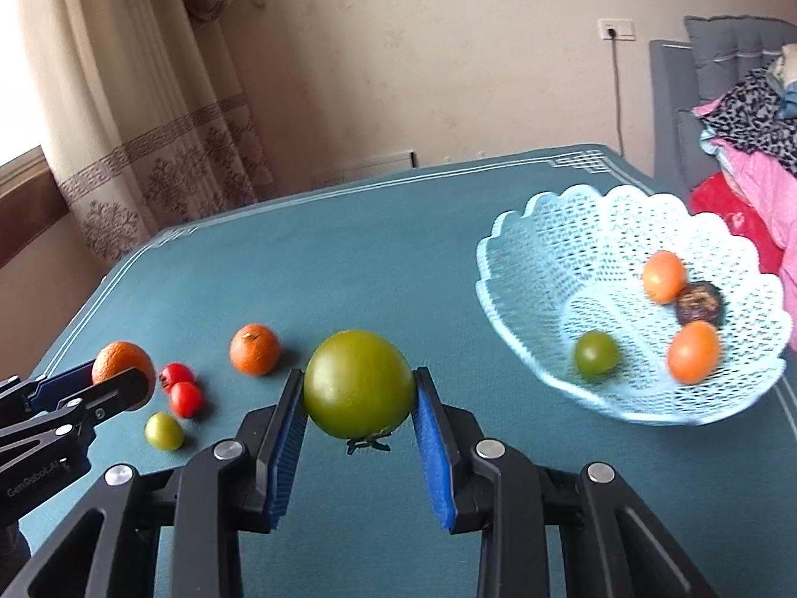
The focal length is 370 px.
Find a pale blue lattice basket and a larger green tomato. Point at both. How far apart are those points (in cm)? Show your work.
Pale blue lattice basket: at (560, 268), depth ≈ 25.4 cm
Larger green tomato: at (357, 388), depth ≈ 10.1 cm
Offset across the image ≈ 15.8 cm
Depth offset = 25.4 - 10.1 = 15.3 cm
Distance = √(offset across the image² + depth offset²) = √(15.8² + 15.3²) = 22.0 cm
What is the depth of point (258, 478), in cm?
7.1
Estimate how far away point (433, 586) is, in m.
0.131
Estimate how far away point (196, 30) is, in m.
1.036
